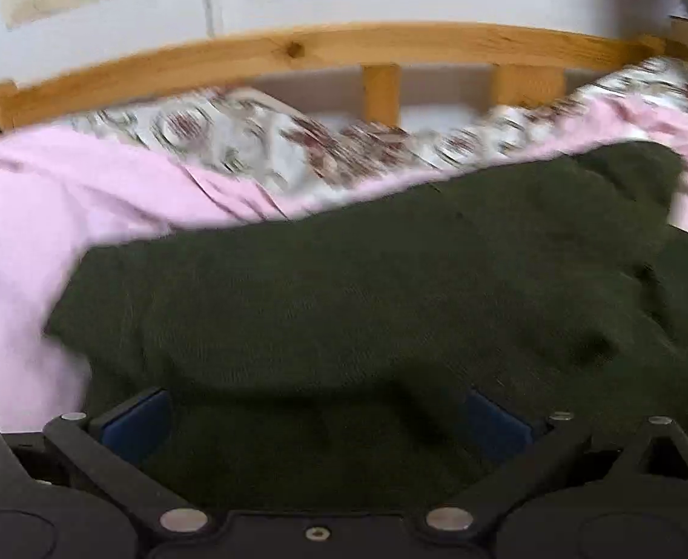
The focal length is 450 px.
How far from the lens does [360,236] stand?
0.326 meters

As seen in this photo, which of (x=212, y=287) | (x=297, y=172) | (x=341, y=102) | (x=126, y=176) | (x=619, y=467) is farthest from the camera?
(x=341, y=102)

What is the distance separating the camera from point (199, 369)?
240mm

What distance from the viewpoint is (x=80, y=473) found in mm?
68

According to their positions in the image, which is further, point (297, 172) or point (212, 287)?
point (297, 172)

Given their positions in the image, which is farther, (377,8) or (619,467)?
(377,8)

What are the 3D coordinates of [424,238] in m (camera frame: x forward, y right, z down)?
(0.314, 0.057, -0.028)

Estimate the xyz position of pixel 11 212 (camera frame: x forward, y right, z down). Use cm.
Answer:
(26.0, -23.9, -4.9)

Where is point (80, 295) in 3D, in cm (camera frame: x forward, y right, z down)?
(22.0, -14.6, 0.9)

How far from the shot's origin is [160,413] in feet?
0.407

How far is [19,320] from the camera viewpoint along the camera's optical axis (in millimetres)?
218

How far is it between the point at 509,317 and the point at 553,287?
1.42 inches

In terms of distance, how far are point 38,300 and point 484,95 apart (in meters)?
0.607

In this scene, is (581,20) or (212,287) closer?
(212,287)

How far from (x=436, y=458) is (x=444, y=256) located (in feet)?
0.438

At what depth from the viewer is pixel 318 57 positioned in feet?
1.678

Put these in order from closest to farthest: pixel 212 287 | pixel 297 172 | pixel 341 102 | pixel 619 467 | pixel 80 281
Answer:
pixel 619 467 < pixel 80 281 < pixel 212 287 < pixel 297 172 < pixel 341 102

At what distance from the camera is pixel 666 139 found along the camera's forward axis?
401 millimetres

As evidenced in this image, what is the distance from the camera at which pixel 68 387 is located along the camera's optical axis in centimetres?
20.5

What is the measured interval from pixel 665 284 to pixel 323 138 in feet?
1.338

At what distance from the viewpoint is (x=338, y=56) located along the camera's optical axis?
0.515m

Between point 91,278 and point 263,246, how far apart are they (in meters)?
0.122

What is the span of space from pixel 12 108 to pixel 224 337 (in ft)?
1.569
